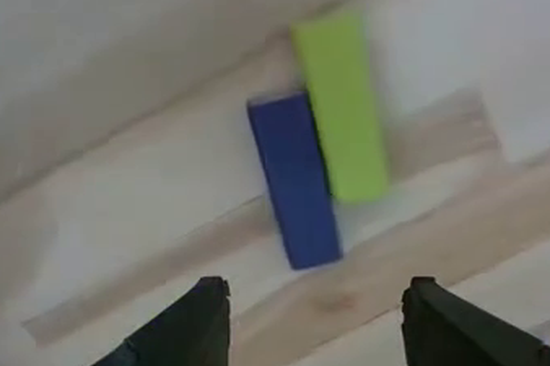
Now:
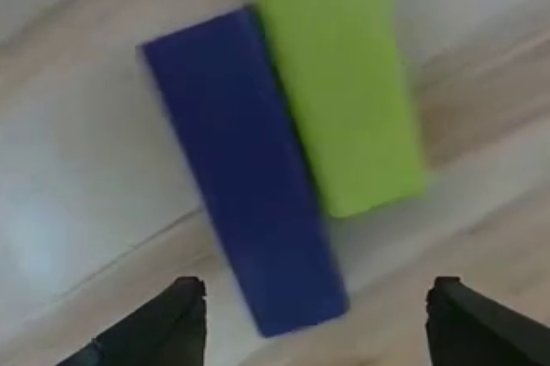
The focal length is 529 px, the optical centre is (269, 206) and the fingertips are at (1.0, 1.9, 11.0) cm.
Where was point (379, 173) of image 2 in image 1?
[363, 181]
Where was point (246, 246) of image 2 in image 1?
[289, 217]
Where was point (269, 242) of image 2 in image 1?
[301, 216]
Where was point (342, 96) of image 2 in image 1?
[346, 139]
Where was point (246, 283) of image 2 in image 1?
[287, 237]
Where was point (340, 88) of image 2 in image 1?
[345, 134]
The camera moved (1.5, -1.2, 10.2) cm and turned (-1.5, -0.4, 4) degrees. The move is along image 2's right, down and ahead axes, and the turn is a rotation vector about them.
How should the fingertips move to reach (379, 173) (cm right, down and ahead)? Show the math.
Match in image 1: (363, 181)
Lens distortion: small, but the parallax is too slight for a reliable depth
Estimated depth ≈ 11.5 cm
Right of the camera = (x − centre x) × depth ÷ focal length = (379 − 269) × 11.5 ÷ 529 = 2.4 cm
Down from the camera = (y − centre y) × depth ÷ focal length = (173 − 206) × 11.5 ÷ 529 = -0.7 cm
From the fingertips = (right, down, depth) − fingertips = (2.4, -0.7, 11.5) − (1.0, 1.9, 11.0) = (1.4, -2.6, 0.5) cm
Between the fingers? no
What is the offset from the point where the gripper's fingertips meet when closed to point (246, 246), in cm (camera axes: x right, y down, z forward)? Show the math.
Match in image 1: (289, 217)
Lens distortion: small
Corrected for the turn = (289, 217) rotated by (1.5, 0.4, -4) degrees = (293, 202)
Disparity in x = 293 − 246 = 47 px
Pixels from centre = 293 − 269 = 24 px
Depth = (focal length × move right − pixels from centre × move ahead) ÷ disparity = (529 × 1.5 − 24 × 10.2) ÷ 47 = (793.5 − 244.8) ÷ 47 = 548.7 ÷ 47 = 11.7 cm
Right of the camera = (x − centre x) × depth ÷ focal length = (246 − 269) × 11.7 ÷ 529 = -0.5 cm
Down from the camera = (y − centre y) × depth ÷ focal length = (246 − 206) × 11.7 ÷ 529 = 0.9 cm
From the fingertips = (right, down, depth) − fingertips = (-0.5, 0.9, 11.7) − (1.0, 1.9, 11.0) = (-1.5, -1.0, 0.7) cm
Between the fingers? maybe
